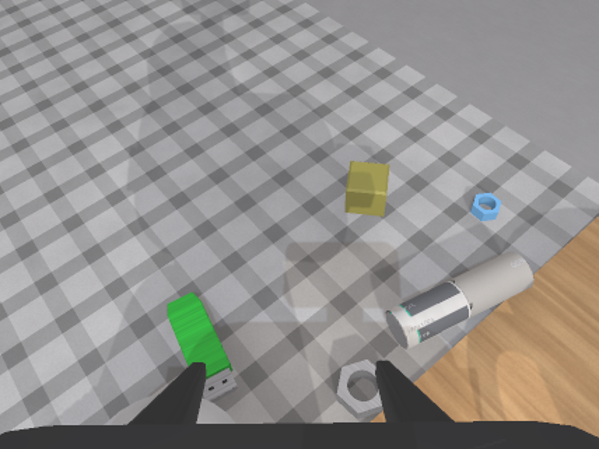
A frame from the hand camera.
Q1. Is it the case that the nut at (347, 400) is closer to the camera than the block at (367, 188)?
A1. yes

Q2. Please report the distance between the lens and the plug at (202, 344). Answer in a sentence.
A2. Relative to the camera, the plug at (202, 344) sits at a depth of 21.4 cm.

Q3. From the camera, how far is the battery at (458, 300)? Answer in a sentence.
A3. The battery at (458, 300) appears at a camera distance of 20.8 cm.

Q4. Guess how far pixel (217, 381) is from the lens. Answer in a sentence.
A4. From where the picture was taken, pixel (217, 381) is about 20.7 cm away.

Q5. Would you say pixel (543, 155) lies more than 68 cm from where the camera is?
A5. no

Q6. Straight-line distance, the battery at (458, 300) to the nut at (347, 400)? Answer in a sentence.
A6. The actual distance between the battery at (458, 300) and the nut at (347, 400) is close to 6.3 cm.

Q7. Does pixel (46, 161) lie farther from the camera than pixel (308, 245)?
A7. yes

Q8. depth from camera for pixel (364, 169)
Answer in a sentence.
A8. From the viewpoint of this photo, pixel (364, 169) is 25.2 cm away.

